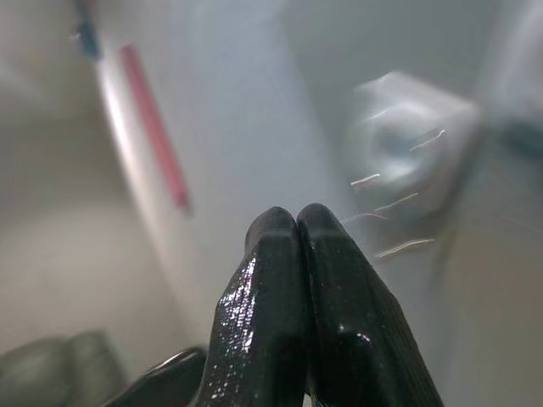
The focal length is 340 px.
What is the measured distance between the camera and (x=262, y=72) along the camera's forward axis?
7.94 inches

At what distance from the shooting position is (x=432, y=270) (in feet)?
0.404

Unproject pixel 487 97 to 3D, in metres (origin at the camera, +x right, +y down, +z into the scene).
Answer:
(0.055, -0.026, 0.086)

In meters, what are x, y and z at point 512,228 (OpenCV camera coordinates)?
(0.066, 0.007, 0.093)

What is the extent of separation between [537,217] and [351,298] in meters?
0.060

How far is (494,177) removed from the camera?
92 millimetres

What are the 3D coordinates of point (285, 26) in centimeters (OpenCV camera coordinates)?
(0.7, -8.3, 16.5)

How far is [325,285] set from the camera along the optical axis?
2.52 inches

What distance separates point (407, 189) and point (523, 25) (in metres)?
0.056

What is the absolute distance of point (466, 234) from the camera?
4.18 inches

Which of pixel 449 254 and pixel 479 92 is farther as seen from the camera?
pixel 449 254

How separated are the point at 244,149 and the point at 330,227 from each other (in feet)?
0.656

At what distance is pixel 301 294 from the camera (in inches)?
2.48

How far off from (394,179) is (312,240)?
61mm

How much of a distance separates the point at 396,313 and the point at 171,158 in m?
0.505

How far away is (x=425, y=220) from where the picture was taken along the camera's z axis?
117 millimetres

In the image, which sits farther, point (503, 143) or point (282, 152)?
point (282, 152)

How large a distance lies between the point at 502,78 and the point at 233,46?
0.179 metres

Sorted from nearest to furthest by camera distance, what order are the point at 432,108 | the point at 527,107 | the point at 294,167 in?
the point at 527,107, the point at 432,108, the point at 294,167

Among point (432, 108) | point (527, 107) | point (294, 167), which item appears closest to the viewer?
point (527, 107)

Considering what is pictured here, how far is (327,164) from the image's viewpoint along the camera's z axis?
169 millimetres

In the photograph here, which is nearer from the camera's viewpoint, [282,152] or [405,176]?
[405,176]

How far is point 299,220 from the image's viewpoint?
8.8 centimetres
